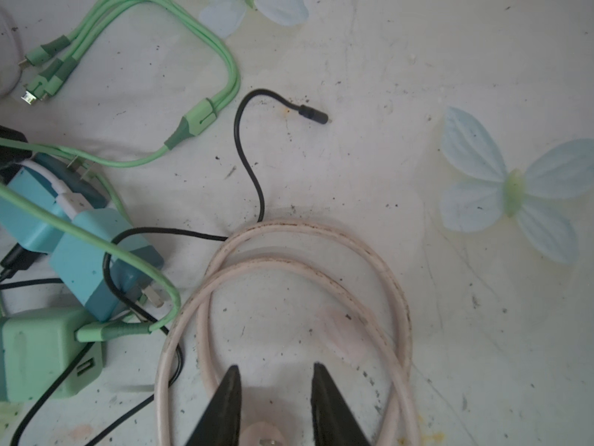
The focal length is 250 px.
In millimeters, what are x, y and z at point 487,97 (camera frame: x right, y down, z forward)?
(134, -83, 194)

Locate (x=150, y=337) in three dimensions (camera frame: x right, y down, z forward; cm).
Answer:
(-9.1, 6.6, 14.4)

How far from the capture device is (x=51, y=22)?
7.58 inches

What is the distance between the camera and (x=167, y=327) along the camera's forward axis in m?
0.146

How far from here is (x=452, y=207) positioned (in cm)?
17.4

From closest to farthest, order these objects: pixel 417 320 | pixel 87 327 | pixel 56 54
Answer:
1. pixel 87 327
2. pixel 417 320
3. pixel 56 54

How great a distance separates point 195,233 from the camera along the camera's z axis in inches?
6.20

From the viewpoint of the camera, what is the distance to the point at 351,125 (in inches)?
7.24

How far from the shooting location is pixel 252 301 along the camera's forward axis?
153 mm

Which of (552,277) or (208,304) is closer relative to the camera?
(208,304)

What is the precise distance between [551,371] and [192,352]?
21.2 cm

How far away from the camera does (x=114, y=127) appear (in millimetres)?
174

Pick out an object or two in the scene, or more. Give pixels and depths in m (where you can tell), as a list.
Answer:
- pale pink plug (262, 434)
- coiled pink cable (312, 228)
- green charger (38, 355): 0.112 m
- thin black lead (255, 181): 0.170 m

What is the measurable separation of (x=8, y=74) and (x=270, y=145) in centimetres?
21.3

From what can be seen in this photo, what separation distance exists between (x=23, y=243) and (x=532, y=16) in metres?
0.376

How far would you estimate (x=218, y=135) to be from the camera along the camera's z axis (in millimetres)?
177

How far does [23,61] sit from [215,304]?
0.744 feet

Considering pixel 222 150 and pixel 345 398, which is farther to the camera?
pixel 222 150
